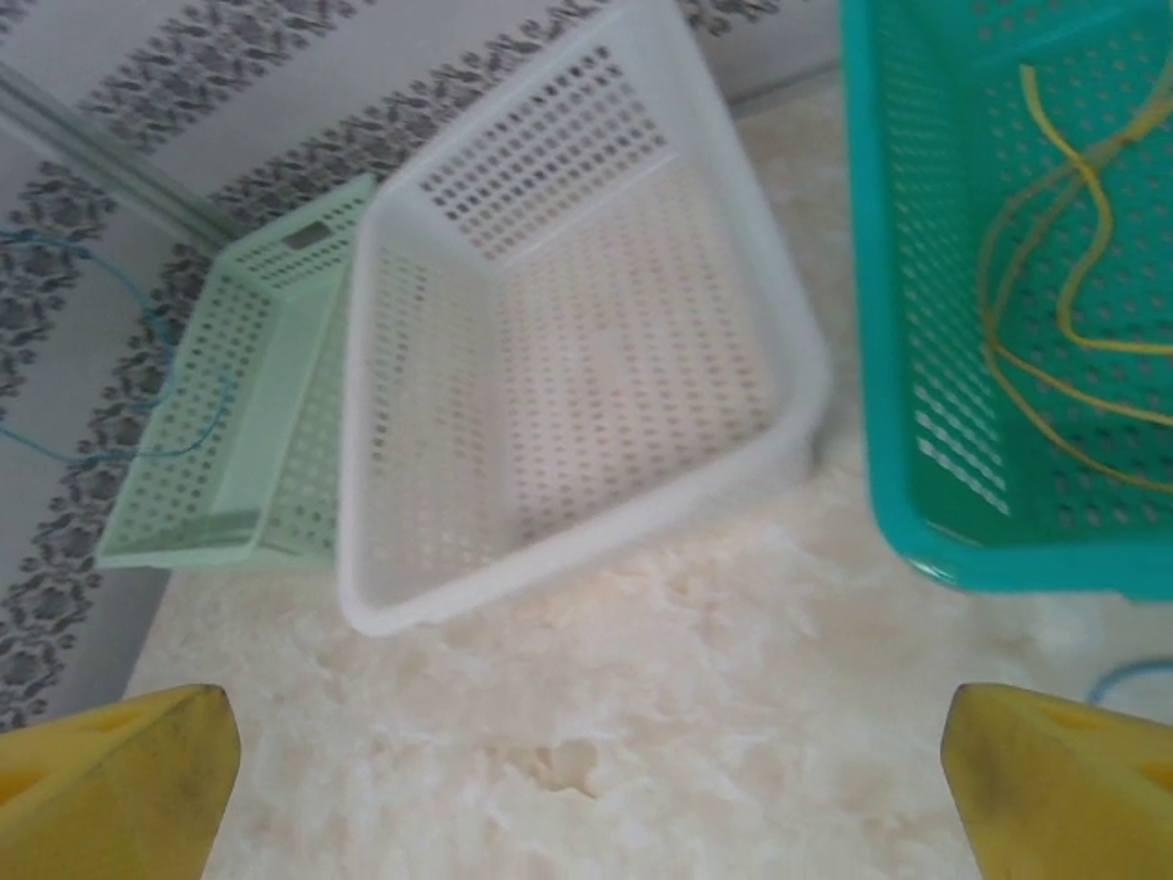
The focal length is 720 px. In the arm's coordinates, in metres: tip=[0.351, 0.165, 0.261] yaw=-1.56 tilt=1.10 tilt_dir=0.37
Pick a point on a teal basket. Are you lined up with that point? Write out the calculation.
Teal basket: pixel (983, 505)
Where the gripper would land if lowered straight down: (966, 818)
Error right in the picture ~ 0.039 m
Error up in the picture ~ 0.101 m
Picture right, in the arm's axes = (cos(yaw), sin(yaw)) = (cos(-1.56), sin(-1.56)) = (0.011, -1.000)
Picture up, in the arm's axes = (-sin(yaw), cos(yaw)) = (1.000, 0.011)
Move = error right * picture right + error up * picture up = 0.039 * (0.011, -1.000) + 0.101 * (1.000, 0.011) = (0.101, -0.038) m
New position = tip + move = (0.351, 0.165) + (0.101, -0.038) = (0.452, 0.127) m
Distance to move = sqrt(0.101**2 + (-0.038)**2) = 0.108 m
Lined up (within 0.02 m)? 0.108 >= 0.02, so no
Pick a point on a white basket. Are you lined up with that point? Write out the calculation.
White basket: pixel (589, 358)
Where the gripper would land if lowered straight down: (966, 818)
Error right in the picture ~ -0.158 m
Error up in the picture ~ 0.277 m
Picture right, in the arm's axes = (cos(yaw), sin(yaw)) = (cos(-1.56), sin(-1.56)) = (0.011, -1.000)
Picture up, in the arm's axes = (-sin(yaw), cos(yaw)) = (1.000, 0.011)
Move = error right * picture right + error up * picture up = -0.158 * (0.011, -1.000) + 0.277 * (1.000, 0.011) = (0.275, 0.161) m
New position = tip + move = (0.351, 0.165) + (0.275, 0.161) = (0.626, 0.326) m
Distance to move = sqrt(0.275**2 + 0.161**2) = 0.319 m
Lined up (within 0.02 m)? 0.319 >= 0.02, so no
